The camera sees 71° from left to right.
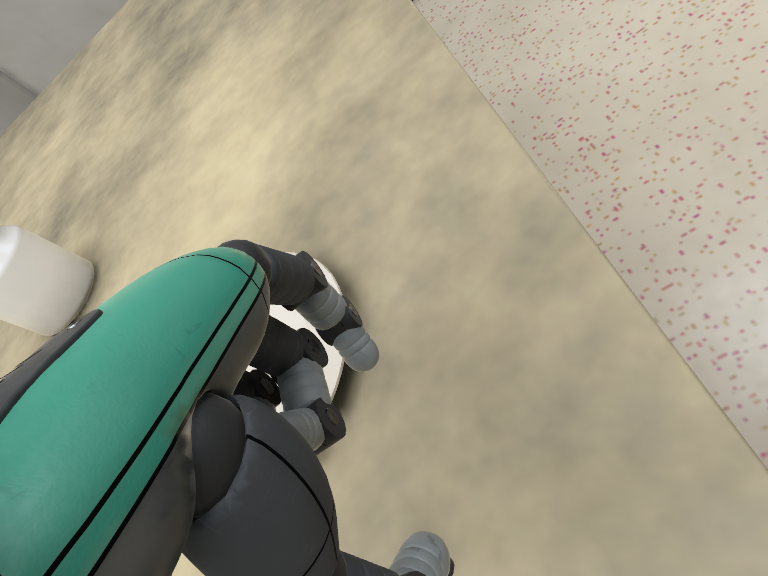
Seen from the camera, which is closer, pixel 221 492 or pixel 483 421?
pixel 221 492

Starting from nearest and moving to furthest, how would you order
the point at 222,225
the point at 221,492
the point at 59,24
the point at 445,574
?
the point at 221,492
the point at 445,574
the point at 222,225
the point at 59,24

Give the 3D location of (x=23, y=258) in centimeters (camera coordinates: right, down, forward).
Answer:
(-32.5, -2.7, 48.1)

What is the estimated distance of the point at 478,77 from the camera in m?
1.71

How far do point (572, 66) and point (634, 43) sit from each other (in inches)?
6.38

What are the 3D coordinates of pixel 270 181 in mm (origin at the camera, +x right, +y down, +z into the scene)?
(-92, -86, 431)

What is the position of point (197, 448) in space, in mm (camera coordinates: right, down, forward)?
(-31, 27, 90)

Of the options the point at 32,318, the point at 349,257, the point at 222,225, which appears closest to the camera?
the point at 349,257

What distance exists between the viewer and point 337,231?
35.5cm

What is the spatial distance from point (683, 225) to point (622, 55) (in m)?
0.57

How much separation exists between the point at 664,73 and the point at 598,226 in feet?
1.46

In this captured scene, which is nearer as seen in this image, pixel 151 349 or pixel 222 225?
pixel 151 349

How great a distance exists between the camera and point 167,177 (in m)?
0.55

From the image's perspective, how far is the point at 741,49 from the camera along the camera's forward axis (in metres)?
1.23

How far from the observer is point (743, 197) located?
1086 millimetres

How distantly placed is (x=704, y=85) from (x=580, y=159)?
1.016 ft

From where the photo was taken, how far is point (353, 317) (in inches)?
7.85

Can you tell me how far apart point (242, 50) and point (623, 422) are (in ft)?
1.80

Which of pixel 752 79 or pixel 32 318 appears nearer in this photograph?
pixel 32 318

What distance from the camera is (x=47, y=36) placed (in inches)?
111.24

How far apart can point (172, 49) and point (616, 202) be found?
985 millimetres

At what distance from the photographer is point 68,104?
918 millimetres

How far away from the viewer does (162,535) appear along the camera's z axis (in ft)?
0.25
